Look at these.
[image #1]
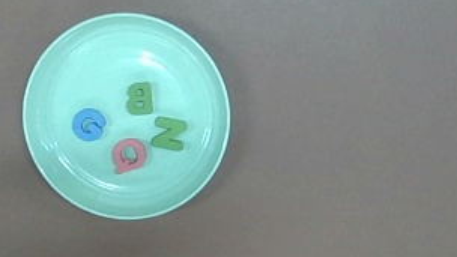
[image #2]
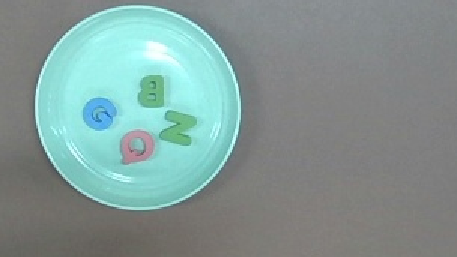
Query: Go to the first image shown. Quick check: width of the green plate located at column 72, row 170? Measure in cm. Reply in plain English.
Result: roughly 19.9 cm
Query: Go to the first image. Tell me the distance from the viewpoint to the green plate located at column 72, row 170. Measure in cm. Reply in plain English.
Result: 58.1 cm or so.
